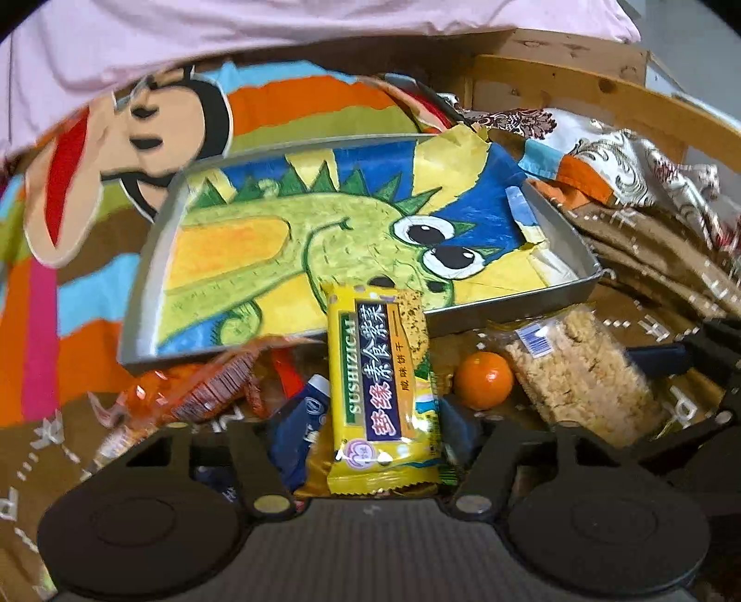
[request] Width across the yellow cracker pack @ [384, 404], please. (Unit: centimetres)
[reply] Probably around 4.6 centimetres.
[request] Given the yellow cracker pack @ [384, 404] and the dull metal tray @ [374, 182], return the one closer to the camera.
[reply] The yellow cracker pack is closer to the camera.
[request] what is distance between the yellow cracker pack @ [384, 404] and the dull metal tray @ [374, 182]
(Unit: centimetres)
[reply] Roughly 27.2 centimetres in a straight line.
